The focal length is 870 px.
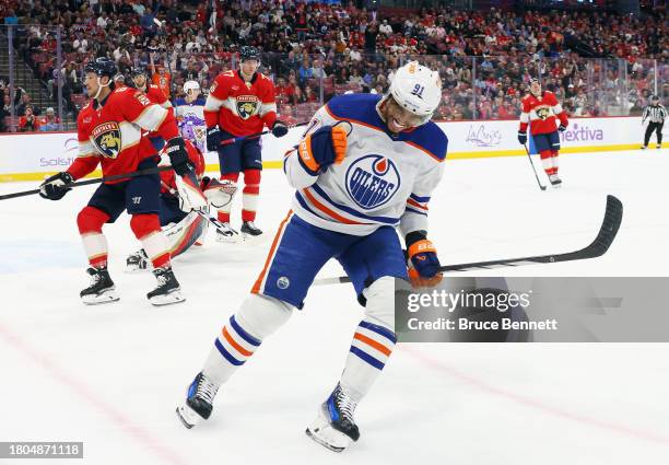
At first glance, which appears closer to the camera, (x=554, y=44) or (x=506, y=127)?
(x=506, y=127)

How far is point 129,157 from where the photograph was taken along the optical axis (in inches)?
173

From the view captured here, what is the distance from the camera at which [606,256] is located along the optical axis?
5.75 metres

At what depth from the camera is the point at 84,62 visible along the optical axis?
10867 mm

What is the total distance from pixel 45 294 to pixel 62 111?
646cm

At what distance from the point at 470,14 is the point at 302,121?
10263mm

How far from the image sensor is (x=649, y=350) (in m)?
3.71

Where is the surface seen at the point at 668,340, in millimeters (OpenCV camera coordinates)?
(1464, 474, 3828)

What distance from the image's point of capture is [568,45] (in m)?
22.5

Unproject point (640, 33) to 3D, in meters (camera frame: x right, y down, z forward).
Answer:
(8.12, -5.29, 23.20)

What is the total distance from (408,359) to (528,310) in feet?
2.90

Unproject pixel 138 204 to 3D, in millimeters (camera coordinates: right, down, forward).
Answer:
(-980, -142, 4363)

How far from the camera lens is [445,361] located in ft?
11.5

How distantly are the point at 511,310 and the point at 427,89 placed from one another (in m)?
1.80

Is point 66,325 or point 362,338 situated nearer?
point 362,338

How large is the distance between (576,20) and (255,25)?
37.4ft

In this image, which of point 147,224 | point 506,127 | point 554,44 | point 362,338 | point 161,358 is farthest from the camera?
point 554,44

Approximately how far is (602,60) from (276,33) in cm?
596

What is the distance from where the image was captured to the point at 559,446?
2648mm

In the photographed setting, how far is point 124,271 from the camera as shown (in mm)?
5316

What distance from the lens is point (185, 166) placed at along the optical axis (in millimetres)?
4301

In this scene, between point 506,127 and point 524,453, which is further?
point 506,127

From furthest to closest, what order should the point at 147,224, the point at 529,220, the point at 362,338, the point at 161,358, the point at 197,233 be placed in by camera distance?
the point at 529,220, the point at 197,233, the point at 147,224, the point at 161,358, the point at 362,338
